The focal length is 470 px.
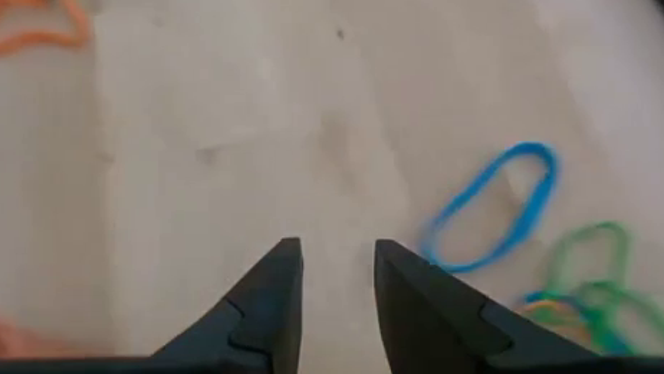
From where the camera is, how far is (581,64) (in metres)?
0.247

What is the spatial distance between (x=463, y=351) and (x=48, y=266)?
7.92 inches

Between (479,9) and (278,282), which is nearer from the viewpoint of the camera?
(278,282)

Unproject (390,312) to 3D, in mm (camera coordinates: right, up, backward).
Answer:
(11, -25, -94)

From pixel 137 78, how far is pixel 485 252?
19.2 centimetres

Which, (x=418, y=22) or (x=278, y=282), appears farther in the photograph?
(x=418, y=22)

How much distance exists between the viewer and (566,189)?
0.222m

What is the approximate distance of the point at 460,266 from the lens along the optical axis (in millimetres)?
208

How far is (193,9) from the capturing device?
255 mm

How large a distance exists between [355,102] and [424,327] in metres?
0.171

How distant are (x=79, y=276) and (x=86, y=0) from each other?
0.160 metres

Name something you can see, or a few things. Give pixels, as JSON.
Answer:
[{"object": "blue band", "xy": [496, 202]}]

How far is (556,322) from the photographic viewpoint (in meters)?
0.197

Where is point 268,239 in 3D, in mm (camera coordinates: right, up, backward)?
(-29, -24, -210)

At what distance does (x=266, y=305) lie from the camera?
72 millimetres

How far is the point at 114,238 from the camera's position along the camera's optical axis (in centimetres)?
20.8

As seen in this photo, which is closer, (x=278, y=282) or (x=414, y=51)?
(x=278, y=282)

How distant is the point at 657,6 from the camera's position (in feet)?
0.854
